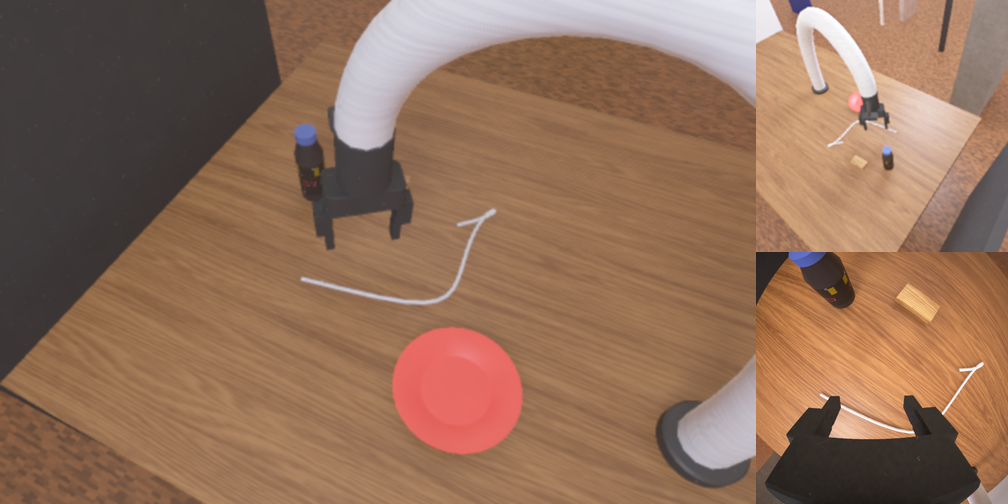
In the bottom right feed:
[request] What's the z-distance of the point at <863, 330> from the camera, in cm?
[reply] 17.9 centimeters
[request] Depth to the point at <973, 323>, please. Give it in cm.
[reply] 18.0 centimeters
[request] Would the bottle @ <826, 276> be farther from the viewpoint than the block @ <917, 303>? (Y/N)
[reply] N
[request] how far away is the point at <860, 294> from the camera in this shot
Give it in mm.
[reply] 166 millimeters
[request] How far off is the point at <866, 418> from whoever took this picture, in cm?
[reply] 20.6 centimeters
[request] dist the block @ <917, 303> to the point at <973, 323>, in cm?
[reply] 12.4 centimeters
